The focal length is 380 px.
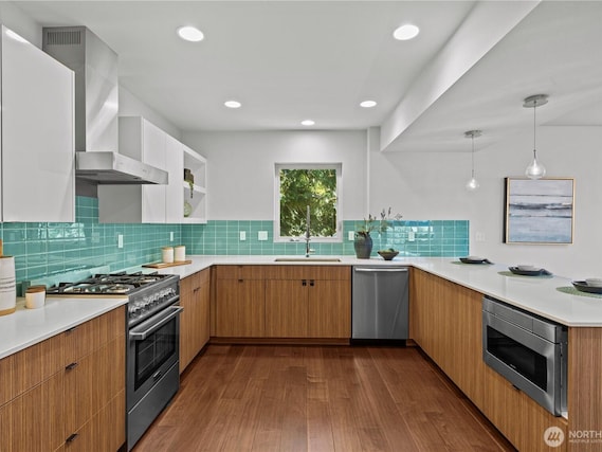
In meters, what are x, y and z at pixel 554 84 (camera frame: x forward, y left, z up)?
(2.30, -1.55, 0.86)

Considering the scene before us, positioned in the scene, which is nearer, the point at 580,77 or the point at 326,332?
the point at 580,77

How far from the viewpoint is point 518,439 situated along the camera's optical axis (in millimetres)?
1907

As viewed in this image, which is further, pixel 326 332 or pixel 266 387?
pixel 326 332

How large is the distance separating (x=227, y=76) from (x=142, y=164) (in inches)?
41.0

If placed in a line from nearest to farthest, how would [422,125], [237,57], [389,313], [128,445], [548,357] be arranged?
1. [548,357]
2. [128,445]
3. [237,57]
4. [422,125]
5. [389,313]

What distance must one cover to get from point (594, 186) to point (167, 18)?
476 cm

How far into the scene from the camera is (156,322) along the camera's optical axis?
2.34 meters

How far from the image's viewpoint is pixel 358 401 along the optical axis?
267cm

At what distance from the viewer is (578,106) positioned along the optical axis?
9.06ft

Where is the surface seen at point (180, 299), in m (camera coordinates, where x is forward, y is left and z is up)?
(2.99, 0.95, -0.58)

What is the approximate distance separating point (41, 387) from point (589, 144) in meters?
5.45

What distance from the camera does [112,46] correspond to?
2.46 meters

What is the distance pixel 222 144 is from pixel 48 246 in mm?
2649

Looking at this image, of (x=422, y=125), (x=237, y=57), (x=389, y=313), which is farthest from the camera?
(x=389, y=313)

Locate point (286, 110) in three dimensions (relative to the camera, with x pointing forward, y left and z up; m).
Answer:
(3.81, 0.15, 1.16)

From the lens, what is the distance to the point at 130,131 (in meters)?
2.77

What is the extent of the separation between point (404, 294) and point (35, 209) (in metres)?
3.21

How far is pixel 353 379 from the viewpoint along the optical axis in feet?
10.0

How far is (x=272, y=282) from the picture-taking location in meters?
3.91

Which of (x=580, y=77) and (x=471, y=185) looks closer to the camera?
(x=580, y=77)

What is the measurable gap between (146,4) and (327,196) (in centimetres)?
307

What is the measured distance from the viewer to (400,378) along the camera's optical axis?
121 inches
